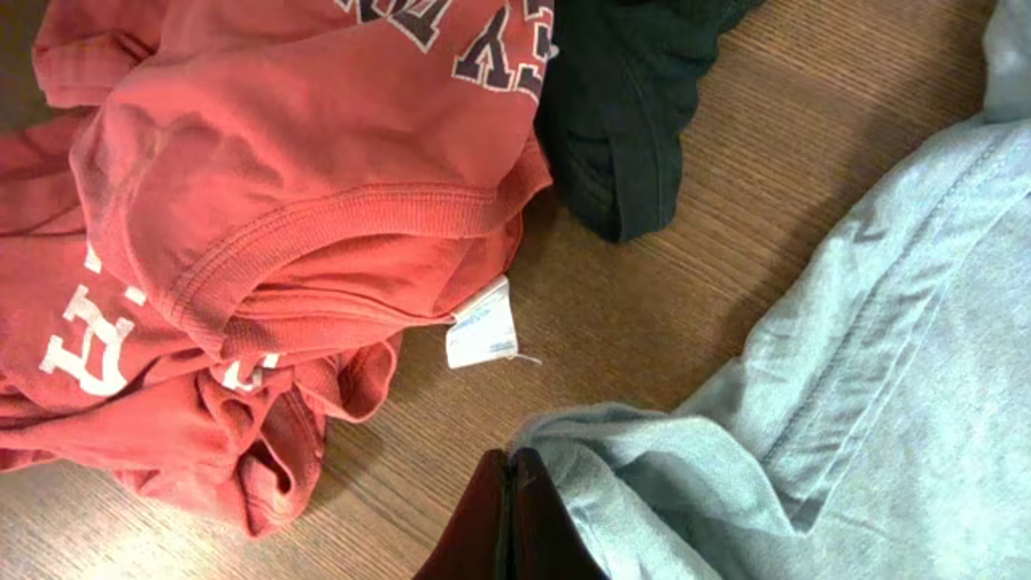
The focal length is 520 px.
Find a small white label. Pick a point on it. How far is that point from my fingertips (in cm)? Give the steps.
Where the fingertips would meet: at (511, 476), depth ~ 9.5 cm
Small white label: at (480, 335), depth ~ 23.4 cm
Forward = object depth - fingertip depth = 23.4 - 9.5 = 13.9 cm
Right of the fingertips ~ -1.5 cm
Down from the fingertips ~ -1.4 cm
Distance = sqrt(forward**2 + right**2 + down**2) = sqrt(13.9**2 + (-1.5)**2 + (-1.4)**2) = 14.1 cm
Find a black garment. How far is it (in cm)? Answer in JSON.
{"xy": [629, 66], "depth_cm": 21.1}
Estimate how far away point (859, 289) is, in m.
0.20
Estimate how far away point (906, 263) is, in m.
0.20
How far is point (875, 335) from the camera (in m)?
0.20
